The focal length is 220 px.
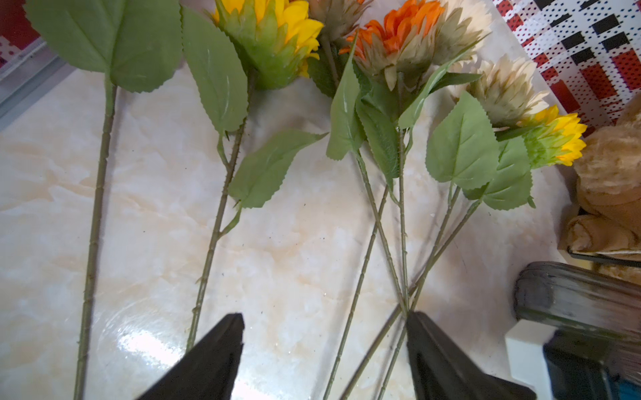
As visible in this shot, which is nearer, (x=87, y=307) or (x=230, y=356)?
(x=230, y=356)

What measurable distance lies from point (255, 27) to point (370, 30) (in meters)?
0.106

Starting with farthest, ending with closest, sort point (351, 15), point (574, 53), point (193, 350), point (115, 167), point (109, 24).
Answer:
point (574, 53)
point (351, 15)
point (115, 167)
point (109, 24)
point (193, 350)

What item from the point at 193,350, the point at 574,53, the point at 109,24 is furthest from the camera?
the point at 574,53

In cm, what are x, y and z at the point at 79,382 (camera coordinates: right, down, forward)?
(-16.2, 11.5, 14.9)

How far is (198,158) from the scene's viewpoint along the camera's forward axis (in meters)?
0.183

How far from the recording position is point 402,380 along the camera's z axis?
9.42 inches

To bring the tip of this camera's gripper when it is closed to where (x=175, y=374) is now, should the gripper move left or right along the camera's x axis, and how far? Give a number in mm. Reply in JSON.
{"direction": "left", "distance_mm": 41}

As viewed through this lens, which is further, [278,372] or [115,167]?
[278,372]

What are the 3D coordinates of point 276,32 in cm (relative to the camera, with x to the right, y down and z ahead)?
(-3.1, -10.2, 14.8)

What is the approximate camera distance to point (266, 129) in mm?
203

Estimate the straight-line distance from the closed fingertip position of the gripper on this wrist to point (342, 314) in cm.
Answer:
13.7

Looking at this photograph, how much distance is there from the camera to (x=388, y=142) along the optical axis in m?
0.215

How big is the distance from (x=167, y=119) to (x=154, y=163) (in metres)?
0.035

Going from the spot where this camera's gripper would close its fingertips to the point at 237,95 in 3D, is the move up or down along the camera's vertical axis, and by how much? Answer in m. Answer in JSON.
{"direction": "up", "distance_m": 0.116}

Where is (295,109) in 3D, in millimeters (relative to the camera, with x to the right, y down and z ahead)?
(-27, -79, 215)

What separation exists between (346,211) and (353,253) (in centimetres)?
4.0

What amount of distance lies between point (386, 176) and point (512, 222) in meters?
0.230

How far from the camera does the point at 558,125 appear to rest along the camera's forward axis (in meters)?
0.249

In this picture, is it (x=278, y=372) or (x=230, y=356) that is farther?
(x=278, y=372)

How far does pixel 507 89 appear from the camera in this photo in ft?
0.783

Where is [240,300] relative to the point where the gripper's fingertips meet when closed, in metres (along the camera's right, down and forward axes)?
(-0.070, 0.030, 0.092)

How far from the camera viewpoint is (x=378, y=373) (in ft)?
0.753

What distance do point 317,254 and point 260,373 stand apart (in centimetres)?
10.4

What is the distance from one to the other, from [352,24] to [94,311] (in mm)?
282

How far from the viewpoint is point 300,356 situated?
20.2cm

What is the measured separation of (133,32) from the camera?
0.147 m
